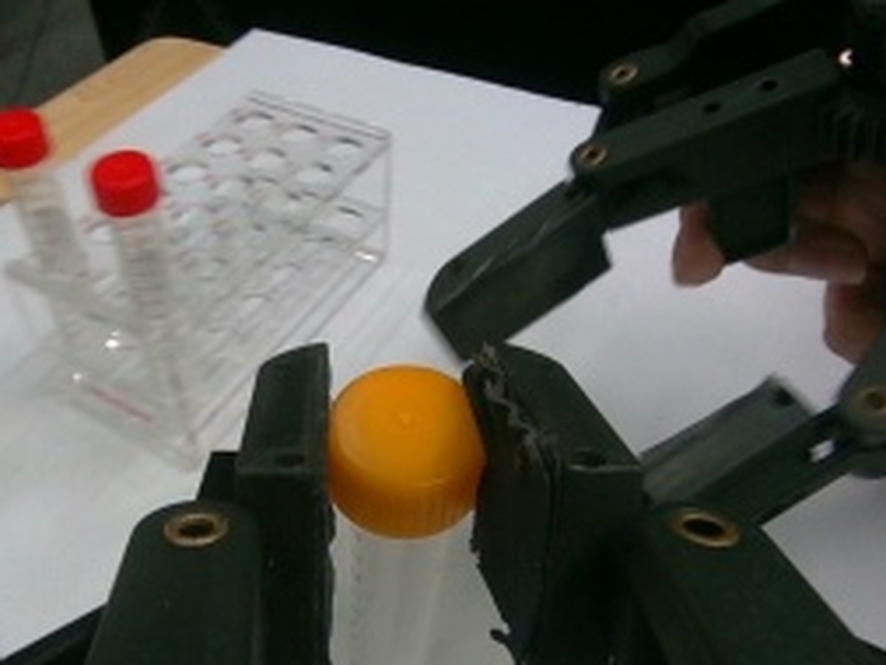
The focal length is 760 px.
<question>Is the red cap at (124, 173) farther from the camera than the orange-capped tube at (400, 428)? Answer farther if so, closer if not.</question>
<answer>farther</answer>
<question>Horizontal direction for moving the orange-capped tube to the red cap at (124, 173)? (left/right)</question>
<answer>left</answer>
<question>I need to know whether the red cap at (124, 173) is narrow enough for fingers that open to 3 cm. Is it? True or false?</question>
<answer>true</answer>
